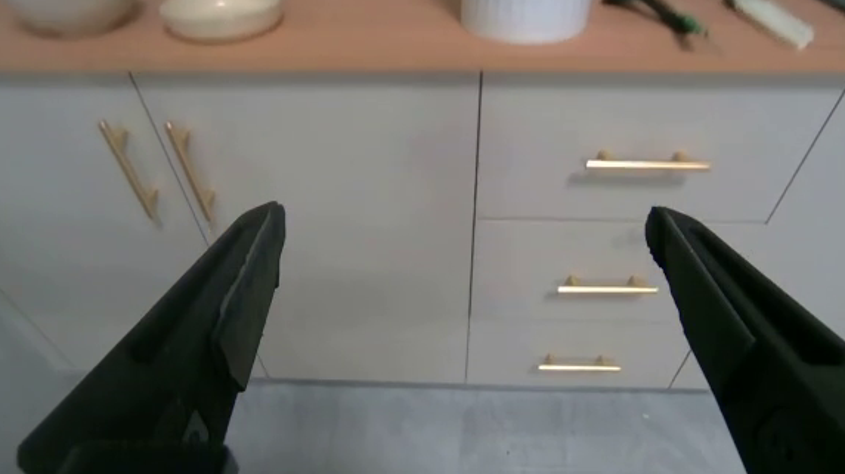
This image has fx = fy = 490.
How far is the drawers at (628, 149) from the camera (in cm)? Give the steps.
Physical size ≈ 37.5 cm
Opposite edges: (480, 149), (808, 149)
Size in the image = 808 − 480 = 328 px
Distance from the camera = focal length × physical size / size in the image = 490 × 37.5 / 328 = 56.0 cm
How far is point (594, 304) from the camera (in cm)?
74.4
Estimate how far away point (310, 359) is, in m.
0.884
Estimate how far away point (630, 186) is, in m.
0.591
